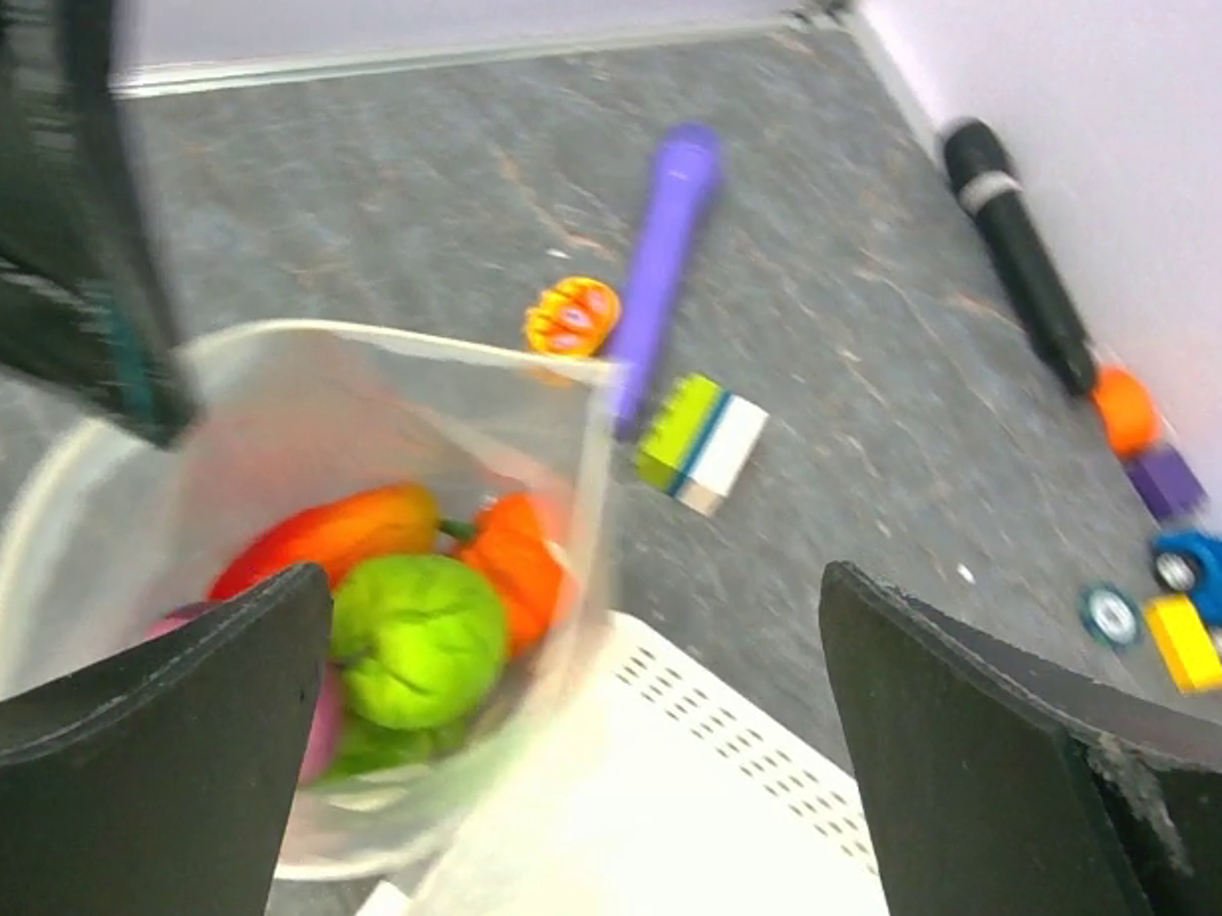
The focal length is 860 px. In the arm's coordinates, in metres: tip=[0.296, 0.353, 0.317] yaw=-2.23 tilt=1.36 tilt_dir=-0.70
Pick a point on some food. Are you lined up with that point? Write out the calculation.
Food: at (380, 521)
Spot straight below the gripper: (481, 763)
Offset right in the picture ≈ -0.048 m
Offset up in the picture ≈ 0.093 m
Picture right, in the arm's axes = (cos(yaw), sin(yaw)) = (cos(-2.23), sin(-2.23)) = (-0.612, -0.790)
Picture up, in the arm's axes = (-sin(yaw), cos(yaw)) = (0.790, -0.612)
Move = offset right × picture right + offset up × picture up = -0.048 × (-0.612, -0.790) + 0.093 × (0.790, -0.612) = (0.103, -0.019) m
Goal = tip + move = (0.296, 0.353) + (0.103, -0.019) = (0.399, 0.334) m
Length of the move = √(0.103² + (-0.019)²) = 0.105 m
Lined up (within 0.02 m)? 0.105 ≥ 0.02, so no
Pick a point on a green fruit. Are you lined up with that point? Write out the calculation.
Green fruit: at (416, 610)
Spot straight below the gripper: (481, 763)
Offset right in the picture ≈ -0.030 m
Offset up in the picture ≈ 0.045 m
Picture right, in the arm's axes = (cos(yaw), sin(yaw)) = (cos(-2.23), sin(-2.23)) = (-0.612, -0.790)
Picture up, in the arm's axes = (-sin(yaw), cos(yaw)) = (0.790, -0.612)
Move = offset right × picture right + offset up × picture up = -0.030 × (-0.612, -0.790) + 0.045 × (0.790, -0.612) = (0.054, -0.004) m
Goal = tip + move = (0.296, 0.353) + (0.054, -0.004) = (0.350, 0.349) m
Length of the move = √(0.054² + (-0.004)²) = 0.054 m
Lined up (within 0.02 m)? 0.054 ≥ 0.02, so no
